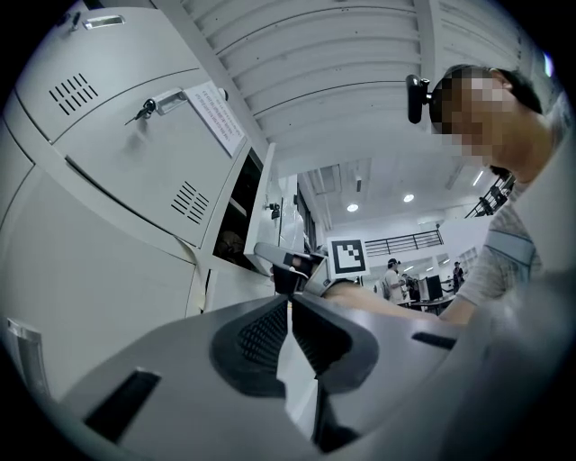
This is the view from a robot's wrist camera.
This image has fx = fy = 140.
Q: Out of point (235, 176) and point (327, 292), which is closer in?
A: The closer one is point (327, 292).
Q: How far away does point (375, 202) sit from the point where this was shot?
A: About 510 cm from the camera.
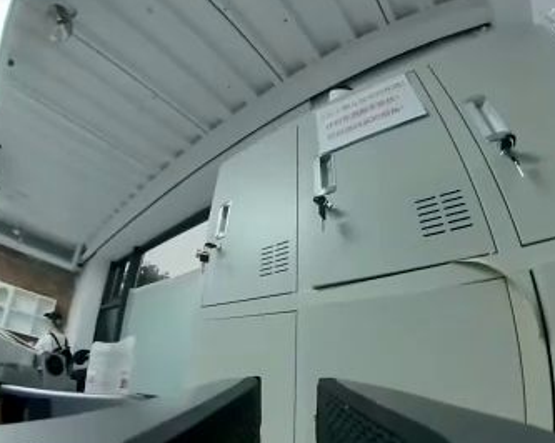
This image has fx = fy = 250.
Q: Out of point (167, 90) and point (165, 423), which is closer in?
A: The closer one is point (165, 423).
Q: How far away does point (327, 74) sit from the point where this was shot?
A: About 140 cm from the camera.
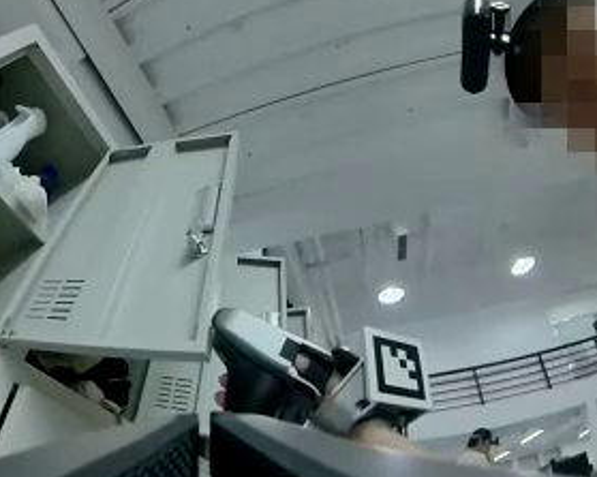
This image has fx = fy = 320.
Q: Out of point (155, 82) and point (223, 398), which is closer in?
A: The closer one is point (223, 398).
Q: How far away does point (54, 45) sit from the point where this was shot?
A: About 97 cm from the camera.
